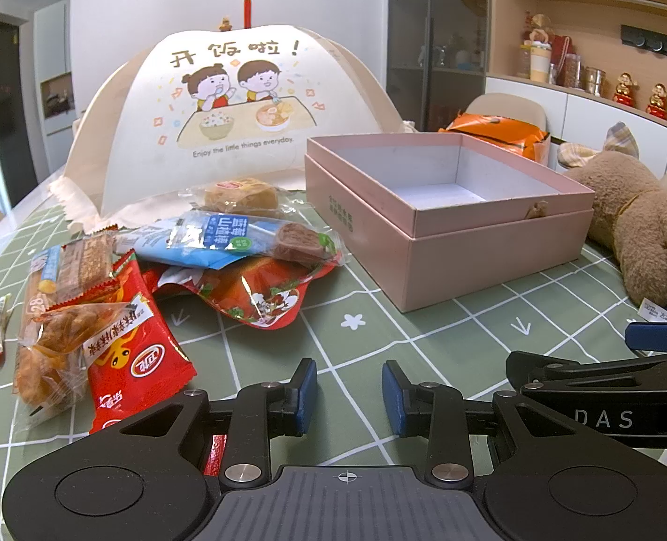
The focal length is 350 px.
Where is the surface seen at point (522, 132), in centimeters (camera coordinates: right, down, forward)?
(24.5, -18.5, 38.8)

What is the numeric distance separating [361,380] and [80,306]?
0.504ft

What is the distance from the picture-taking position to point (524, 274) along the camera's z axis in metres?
0.239

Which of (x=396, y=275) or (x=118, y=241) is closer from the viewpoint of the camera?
(x=396, y=275)

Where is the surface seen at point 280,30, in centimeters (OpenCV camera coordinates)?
(-7.9, -35.2, 42.3)

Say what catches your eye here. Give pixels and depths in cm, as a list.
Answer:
- blue-labelled packet (223, 238): 21.8 cm
- pastry (241, 194): 28.7 cm
- red pouch (256, 296): 19.5 cm
- open pink box (444, 221): 18.6 cm
- folding food cover (233, 116): 37.8 cm
- red packet (128, 346): 15.8 cm

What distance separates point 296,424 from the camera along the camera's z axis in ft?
0.325

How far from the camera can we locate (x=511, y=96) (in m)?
1.076

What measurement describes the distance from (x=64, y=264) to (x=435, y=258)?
243mm

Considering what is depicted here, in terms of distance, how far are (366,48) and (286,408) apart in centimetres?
217.2

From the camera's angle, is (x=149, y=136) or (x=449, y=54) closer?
(x=149, y=136)

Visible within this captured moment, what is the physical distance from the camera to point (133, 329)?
0.546ft

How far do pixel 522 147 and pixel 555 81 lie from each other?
3.629ft

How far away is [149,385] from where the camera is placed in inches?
5.64

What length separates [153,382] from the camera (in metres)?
0.144

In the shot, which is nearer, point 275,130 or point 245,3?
point 275,130

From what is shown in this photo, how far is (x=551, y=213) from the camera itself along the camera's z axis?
0.720 ft

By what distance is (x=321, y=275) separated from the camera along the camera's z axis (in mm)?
218
